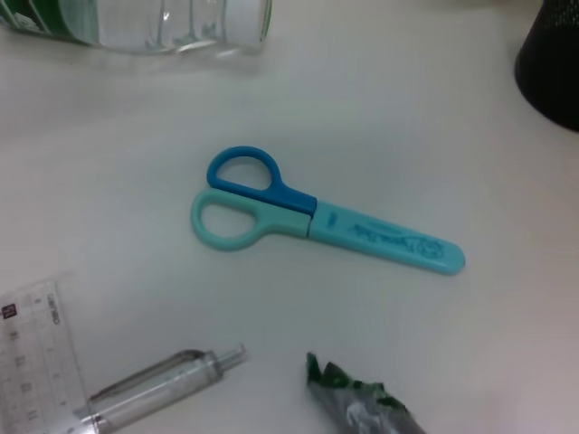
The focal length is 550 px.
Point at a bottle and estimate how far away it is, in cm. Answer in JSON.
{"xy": [164, 22], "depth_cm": 29.3}
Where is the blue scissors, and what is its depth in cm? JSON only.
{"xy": [317, 214], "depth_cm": 24.7}
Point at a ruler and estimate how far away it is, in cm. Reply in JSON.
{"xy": [36, 345], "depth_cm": 20.5}
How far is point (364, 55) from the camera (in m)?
0.313
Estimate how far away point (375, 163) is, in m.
0.273
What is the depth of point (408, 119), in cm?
28.9
